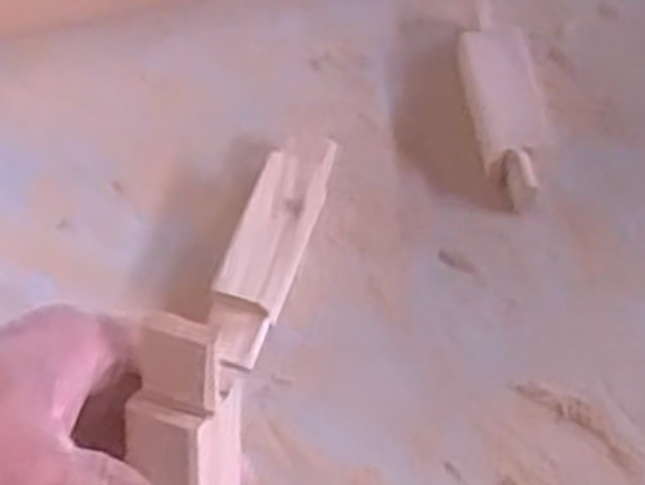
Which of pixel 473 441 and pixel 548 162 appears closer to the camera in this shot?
pixel 473 441

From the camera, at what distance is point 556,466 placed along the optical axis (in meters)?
0.487

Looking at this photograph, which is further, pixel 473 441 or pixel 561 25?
pixel 561 25

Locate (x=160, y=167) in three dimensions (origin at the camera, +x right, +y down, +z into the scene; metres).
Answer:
(-0.092, -0.043, 0.600)

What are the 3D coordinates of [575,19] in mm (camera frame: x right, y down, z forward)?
(154, -136, 615)

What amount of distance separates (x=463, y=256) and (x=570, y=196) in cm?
6.9

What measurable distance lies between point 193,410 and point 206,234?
20.2 centimetres

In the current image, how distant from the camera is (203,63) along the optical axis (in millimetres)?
630

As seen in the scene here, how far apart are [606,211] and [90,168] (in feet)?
0.960

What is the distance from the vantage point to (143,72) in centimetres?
63.2

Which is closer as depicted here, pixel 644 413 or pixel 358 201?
pixel 644 413

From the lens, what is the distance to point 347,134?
1.954 feet

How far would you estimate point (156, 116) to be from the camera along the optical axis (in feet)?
2.032

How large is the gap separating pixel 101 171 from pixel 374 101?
162mm

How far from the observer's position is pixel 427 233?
554 mm

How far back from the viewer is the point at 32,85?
62.5cm

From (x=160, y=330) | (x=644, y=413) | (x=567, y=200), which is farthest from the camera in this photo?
(x=567, y=200)

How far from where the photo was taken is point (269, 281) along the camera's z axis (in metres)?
0.522

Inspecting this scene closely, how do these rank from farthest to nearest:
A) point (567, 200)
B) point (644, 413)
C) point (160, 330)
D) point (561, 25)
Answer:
point (561, 25), point (567, 200), point (644, 413), point (160, 330)

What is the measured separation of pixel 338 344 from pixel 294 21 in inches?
8.44

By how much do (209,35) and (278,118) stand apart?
0.079 meters

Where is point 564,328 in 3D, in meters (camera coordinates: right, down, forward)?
(0.123, 0.044, 0.520)

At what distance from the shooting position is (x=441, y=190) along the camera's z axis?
566 mm
